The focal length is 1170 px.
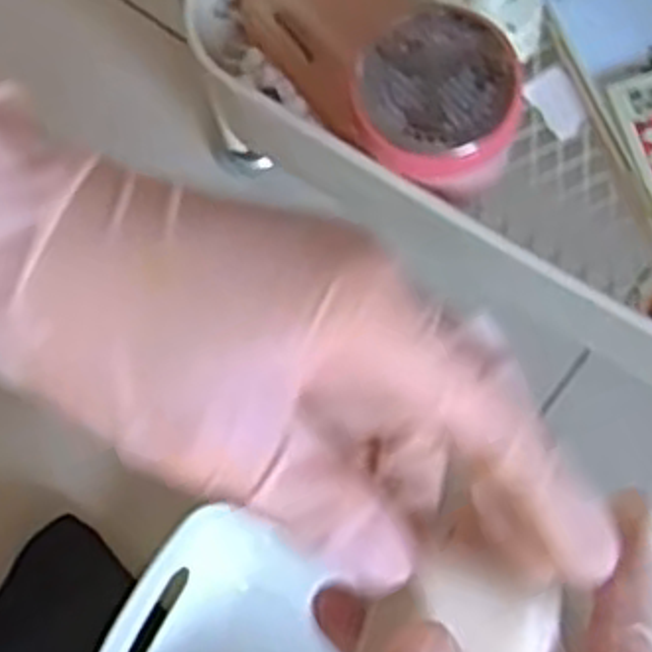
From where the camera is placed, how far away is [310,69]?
412 millimetres

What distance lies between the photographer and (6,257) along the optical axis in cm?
23.4

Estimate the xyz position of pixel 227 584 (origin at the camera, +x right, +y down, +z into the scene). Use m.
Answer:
(-0.042, 0.111, 0.514)

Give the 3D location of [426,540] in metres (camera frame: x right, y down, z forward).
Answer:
(0.025, 0.052, 0.286)

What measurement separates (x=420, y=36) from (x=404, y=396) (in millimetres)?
166

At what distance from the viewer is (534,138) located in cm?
43.2

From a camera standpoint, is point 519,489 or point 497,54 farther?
point 497,54

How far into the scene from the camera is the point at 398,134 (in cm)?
36.4

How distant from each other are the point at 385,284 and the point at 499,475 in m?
0.053

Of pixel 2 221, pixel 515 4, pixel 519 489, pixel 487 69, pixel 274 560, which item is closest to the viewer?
pixel 2 221

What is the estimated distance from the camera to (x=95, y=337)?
23.6 centimetres

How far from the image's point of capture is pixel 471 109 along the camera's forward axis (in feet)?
1.189

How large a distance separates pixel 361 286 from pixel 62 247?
0.198 feet

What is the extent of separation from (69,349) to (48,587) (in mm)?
305

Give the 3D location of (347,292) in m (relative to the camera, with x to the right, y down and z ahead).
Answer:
(0.004, -0.007, 0.238)

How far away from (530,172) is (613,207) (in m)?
0.033

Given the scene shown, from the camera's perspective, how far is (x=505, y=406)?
254mm

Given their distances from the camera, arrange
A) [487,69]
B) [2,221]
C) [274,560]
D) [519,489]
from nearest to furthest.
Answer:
[2,221] < [519,489] < [487,69] < [274,560]

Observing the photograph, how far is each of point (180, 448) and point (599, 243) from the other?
0.225m

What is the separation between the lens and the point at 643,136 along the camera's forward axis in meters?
0.419

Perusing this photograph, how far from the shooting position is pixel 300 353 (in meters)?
0.238

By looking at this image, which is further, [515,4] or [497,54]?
[515,4]

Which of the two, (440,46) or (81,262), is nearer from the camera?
(81,262)
